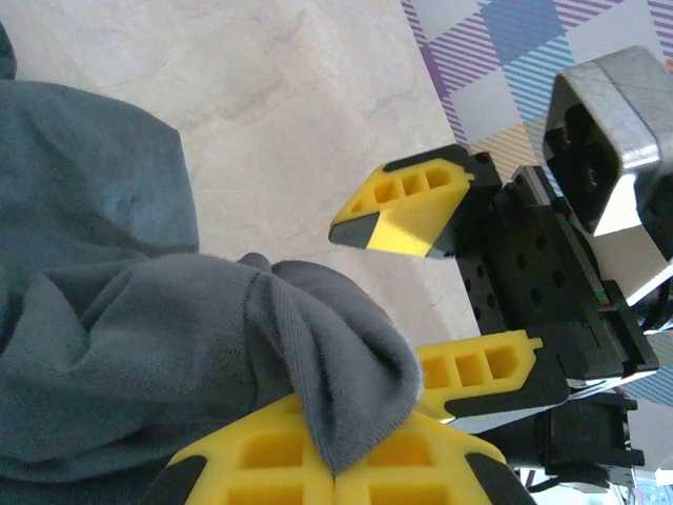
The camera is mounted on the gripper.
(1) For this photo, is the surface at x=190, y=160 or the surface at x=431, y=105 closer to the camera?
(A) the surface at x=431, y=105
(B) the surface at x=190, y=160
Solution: B
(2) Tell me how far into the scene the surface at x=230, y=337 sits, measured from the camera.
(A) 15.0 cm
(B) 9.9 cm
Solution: B
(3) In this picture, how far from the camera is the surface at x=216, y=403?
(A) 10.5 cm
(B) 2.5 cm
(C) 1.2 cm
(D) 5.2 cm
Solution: A
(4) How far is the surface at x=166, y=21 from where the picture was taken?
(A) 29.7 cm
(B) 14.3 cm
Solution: A
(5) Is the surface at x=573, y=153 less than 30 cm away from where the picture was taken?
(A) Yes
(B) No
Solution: A
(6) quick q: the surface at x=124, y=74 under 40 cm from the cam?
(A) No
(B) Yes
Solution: B
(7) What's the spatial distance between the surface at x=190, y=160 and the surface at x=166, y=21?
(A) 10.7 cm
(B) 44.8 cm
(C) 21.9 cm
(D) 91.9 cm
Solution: A
